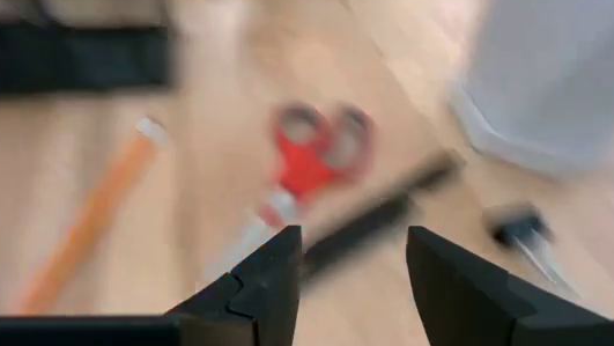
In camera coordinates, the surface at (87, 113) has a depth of 28.6 cm.
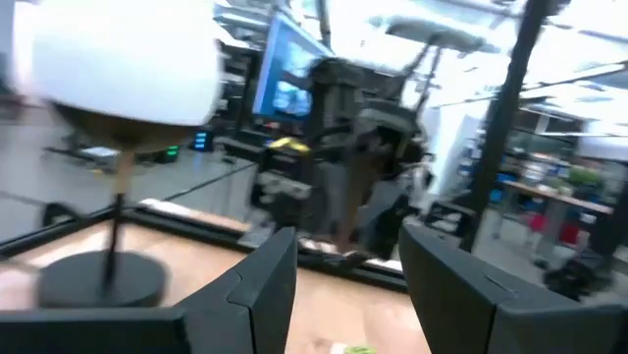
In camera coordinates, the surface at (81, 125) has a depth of 33.0 cm.
